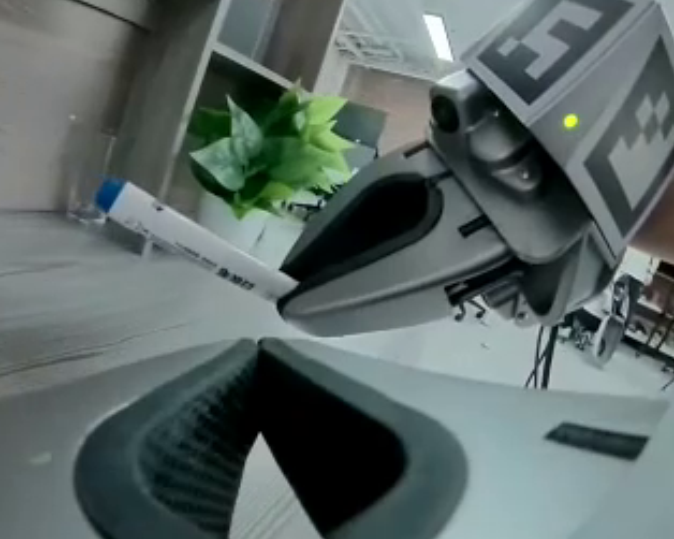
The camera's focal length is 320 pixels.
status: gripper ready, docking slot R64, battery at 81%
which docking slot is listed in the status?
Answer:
the docking slot is R64.
camera to the marker at (x=192, y=239) distance pls
(in centimeters)
Answer:
12.4cm.
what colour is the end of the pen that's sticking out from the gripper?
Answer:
blue
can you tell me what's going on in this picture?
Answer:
a gripper with square patterned tags on it is holding a marker pen near a potted plant, with another gripper's jaws in the foreground.
